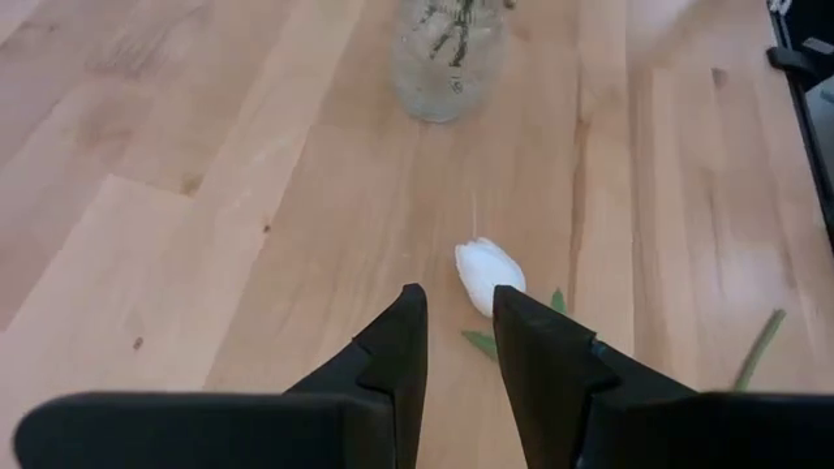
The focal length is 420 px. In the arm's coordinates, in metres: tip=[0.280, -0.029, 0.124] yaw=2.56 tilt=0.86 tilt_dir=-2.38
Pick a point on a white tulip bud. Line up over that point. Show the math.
White tulip bud: at (488, 267)
Where the gripper would land: (377, 387)
Gap right in the image ≈ 0.054 m
Gap up in the image ≈ 0.060 m
Image right, in the arm's axes = (cos(yaw), sin(yaw)) = (cos(2.56), sin(2.56)) = (-0.836, 0.549)
Image up, in the arm's axes = (-sin(yaw), cos(yaw)) = (-0.549, -0.836)
Move = gap right × image right + gap up × image up = 0.054 × (-0.836, 0.549) + 0.060 × (-0.549, -0.836) = (-0.078, -0.021) m
New position = tip + move = (0.280, -0.029) + (-0.078, -0.021) = (0.202, -0.050) m
Length of the move = √((-0.078)² + (-0.021)²) = 0.081 m
Lined up already (within 0.02 m)? 0.081 ≥ 0.02, so no
